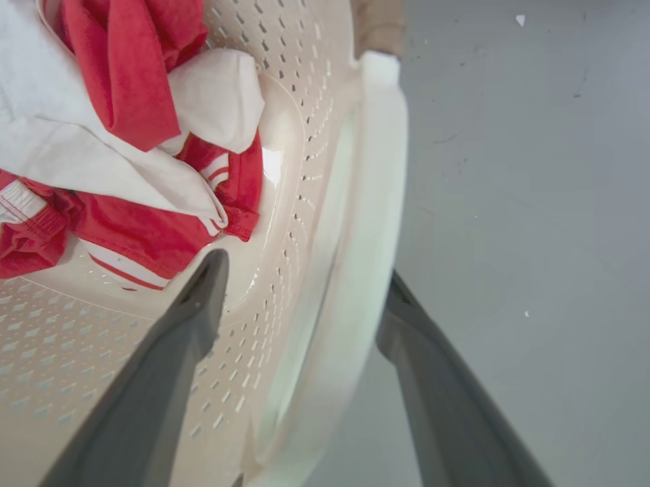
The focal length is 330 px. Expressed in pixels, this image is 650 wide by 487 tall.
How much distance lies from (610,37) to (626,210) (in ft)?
0.37

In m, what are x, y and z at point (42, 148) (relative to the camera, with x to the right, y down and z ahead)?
(-0.151, -0.051, 0.162)

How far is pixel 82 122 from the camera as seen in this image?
159 millimetres

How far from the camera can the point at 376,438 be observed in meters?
0.27

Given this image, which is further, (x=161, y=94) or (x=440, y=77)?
(x=440, y=77)

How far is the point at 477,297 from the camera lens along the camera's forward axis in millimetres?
249

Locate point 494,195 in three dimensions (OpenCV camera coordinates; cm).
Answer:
(11.3, -3.3, 23.7)

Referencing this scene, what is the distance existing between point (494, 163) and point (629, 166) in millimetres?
89

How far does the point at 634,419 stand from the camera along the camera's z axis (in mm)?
268

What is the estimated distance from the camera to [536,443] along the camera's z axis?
269 millimetres

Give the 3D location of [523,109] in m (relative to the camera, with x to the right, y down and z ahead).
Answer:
(0.128, -0.087, 0.229)

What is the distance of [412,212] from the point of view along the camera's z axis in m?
0.24

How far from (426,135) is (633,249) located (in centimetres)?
16.3

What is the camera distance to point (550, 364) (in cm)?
25.9

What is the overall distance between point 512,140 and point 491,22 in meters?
0.07

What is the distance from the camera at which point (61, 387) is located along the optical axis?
16.5cm

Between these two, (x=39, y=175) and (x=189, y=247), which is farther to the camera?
(x=189, y=247)

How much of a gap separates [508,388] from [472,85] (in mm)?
217

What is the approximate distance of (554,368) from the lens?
260 mm

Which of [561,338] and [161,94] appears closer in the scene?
[161,94]

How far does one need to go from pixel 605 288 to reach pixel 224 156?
27.8cm
